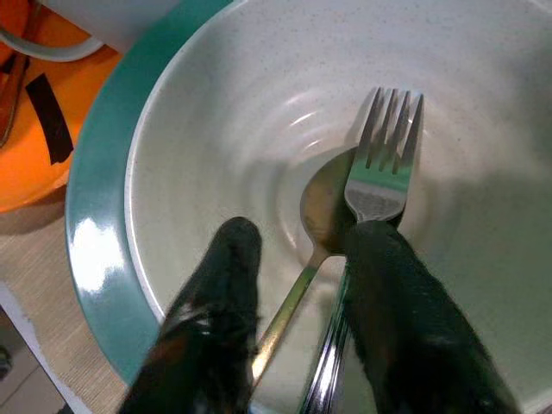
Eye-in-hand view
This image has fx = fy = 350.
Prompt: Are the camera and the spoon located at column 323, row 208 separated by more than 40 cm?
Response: nope

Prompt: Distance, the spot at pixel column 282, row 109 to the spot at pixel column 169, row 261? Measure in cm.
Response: Approximately 8.0 cm.

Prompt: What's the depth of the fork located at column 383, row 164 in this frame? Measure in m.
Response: 0.140 m.

